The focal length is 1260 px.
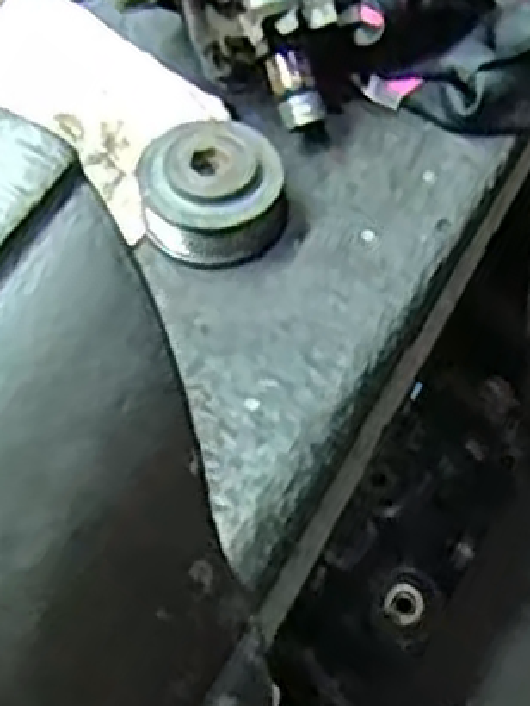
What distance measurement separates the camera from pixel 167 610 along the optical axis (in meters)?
0.31

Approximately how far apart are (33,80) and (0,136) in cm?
38.2

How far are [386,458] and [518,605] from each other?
26.2 centimetres

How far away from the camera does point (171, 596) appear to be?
1.008 ft

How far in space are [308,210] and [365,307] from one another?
0.07 m

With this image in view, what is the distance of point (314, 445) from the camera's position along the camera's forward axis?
0.55m

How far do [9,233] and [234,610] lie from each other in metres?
0.11

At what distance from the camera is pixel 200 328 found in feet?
1.93

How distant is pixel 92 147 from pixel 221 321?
0.395 ft

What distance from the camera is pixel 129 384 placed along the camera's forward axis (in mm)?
294

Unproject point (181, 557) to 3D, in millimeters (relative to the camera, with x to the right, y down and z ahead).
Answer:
(-19, 48, 307)

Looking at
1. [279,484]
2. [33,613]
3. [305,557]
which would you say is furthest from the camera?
[305,557]

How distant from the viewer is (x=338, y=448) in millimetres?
557

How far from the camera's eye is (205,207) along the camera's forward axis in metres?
0.58

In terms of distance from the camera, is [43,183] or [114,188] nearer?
[43,183]

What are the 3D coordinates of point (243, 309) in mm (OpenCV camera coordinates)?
(-10, -21, 594)

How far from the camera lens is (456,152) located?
2.060 ft

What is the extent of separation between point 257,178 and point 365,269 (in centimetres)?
6.7

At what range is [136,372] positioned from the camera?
0.967 feet

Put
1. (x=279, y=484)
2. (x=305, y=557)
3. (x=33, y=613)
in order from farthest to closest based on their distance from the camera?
(x=305, y=557) → (x=279, y=484) → (x=33, y=613)

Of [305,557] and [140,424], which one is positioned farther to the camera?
[305,557]

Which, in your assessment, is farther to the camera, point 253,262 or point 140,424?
point 253,262

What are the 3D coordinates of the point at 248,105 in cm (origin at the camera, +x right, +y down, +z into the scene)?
(-0.9, -12.9, 65.4)
